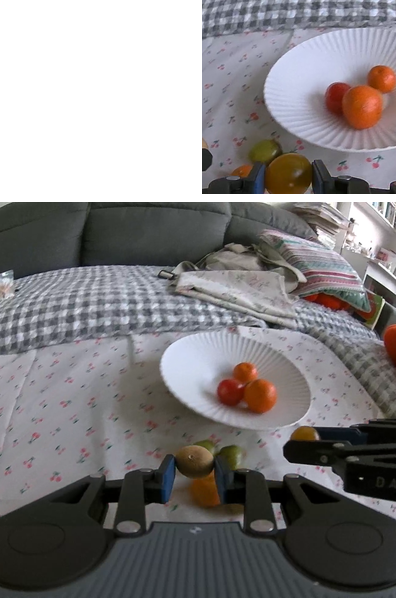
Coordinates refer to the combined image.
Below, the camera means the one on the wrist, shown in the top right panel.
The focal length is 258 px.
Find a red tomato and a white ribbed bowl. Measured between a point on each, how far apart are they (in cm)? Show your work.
Red tomato: pixel (335, 96), depth ≈ 27.0 cm
White ribbed bowl: pixel (306, 73), depth ≈ 32.4 cm
Difference across the image ≈ 4.1 cm
Depth difference = 32.4 − 27.0 = 5.4 cm
Total distance = √(difference across the image² + depth difference²) = √(4.1² + 5.4²) = 6.8 cm
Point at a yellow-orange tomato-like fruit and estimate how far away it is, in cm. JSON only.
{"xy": [288, 176], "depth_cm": 12.5}
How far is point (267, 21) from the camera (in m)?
0.477
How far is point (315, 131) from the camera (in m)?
0.240
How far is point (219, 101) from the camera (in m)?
0.361
